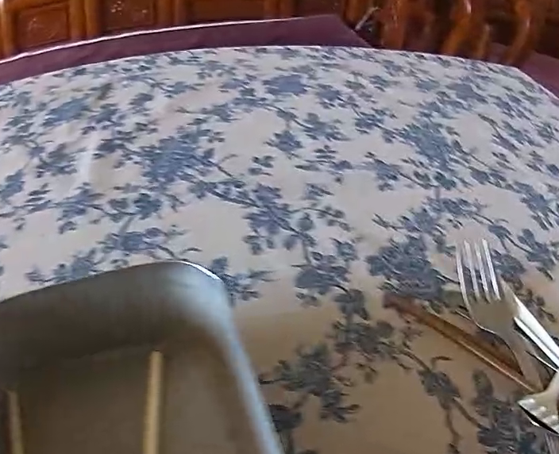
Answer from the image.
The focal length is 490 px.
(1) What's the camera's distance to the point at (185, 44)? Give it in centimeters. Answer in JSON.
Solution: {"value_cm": 99.3}
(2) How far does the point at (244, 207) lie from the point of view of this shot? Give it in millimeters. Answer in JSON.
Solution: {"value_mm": 336}
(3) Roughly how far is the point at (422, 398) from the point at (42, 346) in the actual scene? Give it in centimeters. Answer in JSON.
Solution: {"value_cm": 18.8}
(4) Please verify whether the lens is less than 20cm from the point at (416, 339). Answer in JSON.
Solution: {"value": false}
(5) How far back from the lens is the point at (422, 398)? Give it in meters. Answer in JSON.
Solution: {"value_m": 0.221}
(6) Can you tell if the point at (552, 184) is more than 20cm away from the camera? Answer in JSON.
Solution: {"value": true}
